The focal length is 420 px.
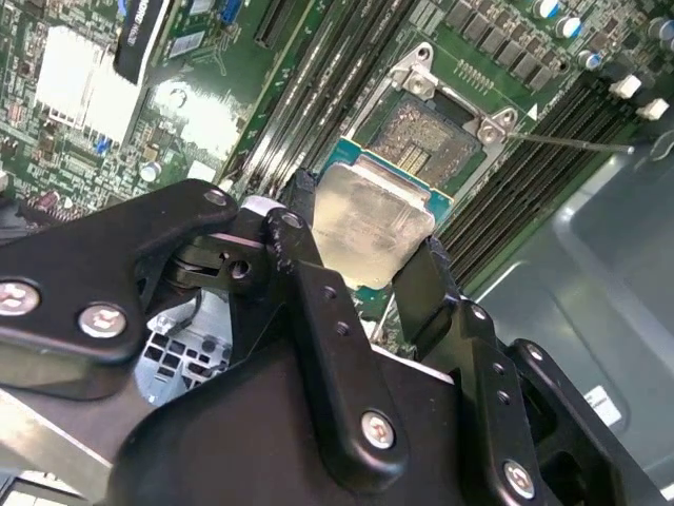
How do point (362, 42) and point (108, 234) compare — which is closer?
point (108, 234)

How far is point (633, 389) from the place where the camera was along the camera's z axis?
16.3 centimetres

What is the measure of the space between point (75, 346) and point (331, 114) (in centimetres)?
18.2

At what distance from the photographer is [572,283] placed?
0.701 ft

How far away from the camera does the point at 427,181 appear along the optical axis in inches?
9.12

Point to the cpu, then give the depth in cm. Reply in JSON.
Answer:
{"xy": [369, 228], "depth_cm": 14.4}

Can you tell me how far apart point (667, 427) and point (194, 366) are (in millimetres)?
272

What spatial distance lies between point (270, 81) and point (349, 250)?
83mm

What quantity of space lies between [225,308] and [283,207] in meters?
0.204

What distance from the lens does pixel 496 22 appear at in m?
0.191

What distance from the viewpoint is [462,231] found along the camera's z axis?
25.1 centimetres

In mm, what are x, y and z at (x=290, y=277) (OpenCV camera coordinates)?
(-10, 6, 89)

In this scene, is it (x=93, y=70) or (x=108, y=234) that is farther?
(x=93, y=70)

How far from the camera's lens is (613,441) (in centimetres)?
9.1

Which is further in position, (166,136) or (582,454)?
(166,136)

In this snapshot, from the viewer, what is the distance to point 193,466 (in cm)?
5.2

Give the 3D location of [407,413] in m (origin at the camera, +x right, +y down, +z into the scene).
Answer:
(0.013, 0.030, 0.077)

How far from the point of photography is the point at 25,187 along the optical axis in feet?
0.784
